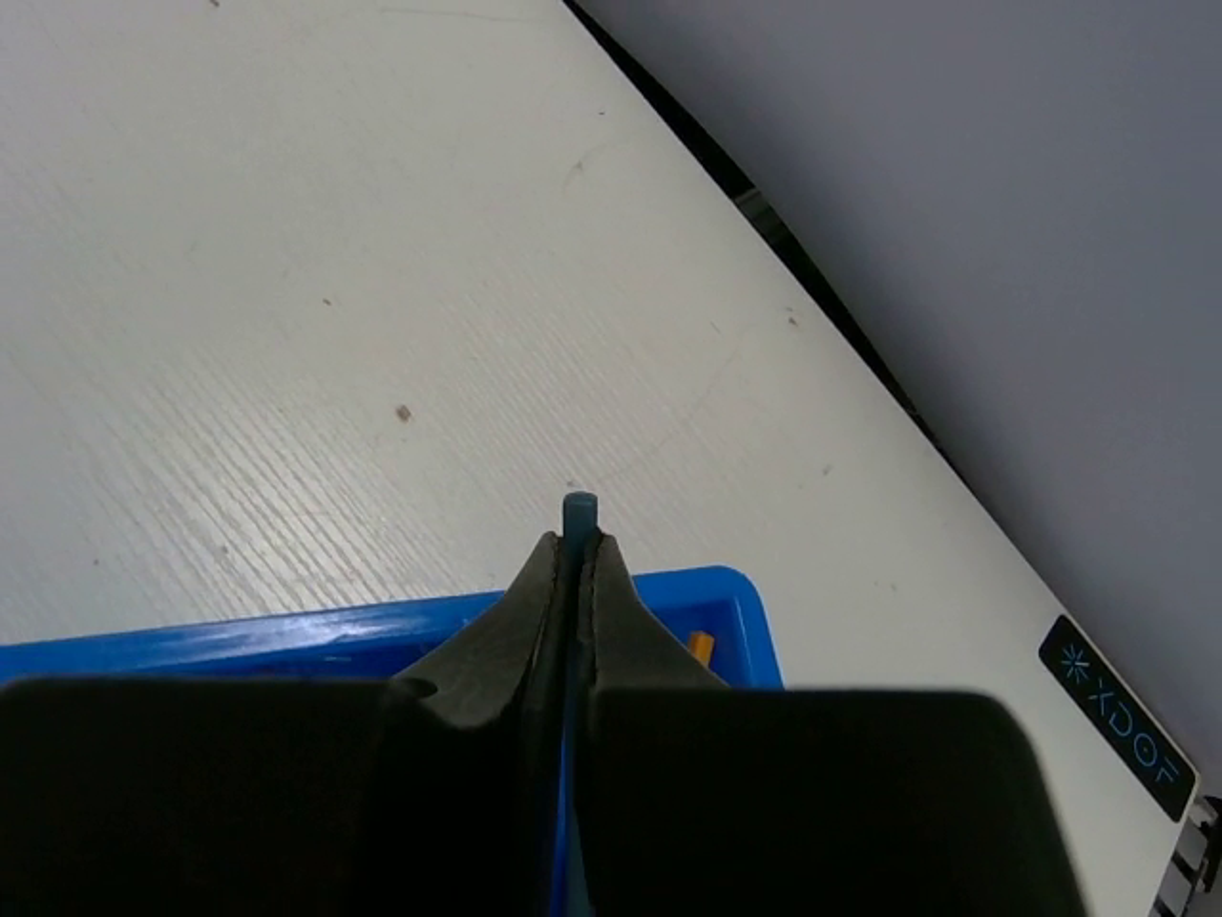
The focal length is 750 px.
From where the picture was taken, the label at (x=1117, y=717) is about 38.3 cm away.
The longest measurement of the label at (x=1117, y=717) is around 11.2 cm.
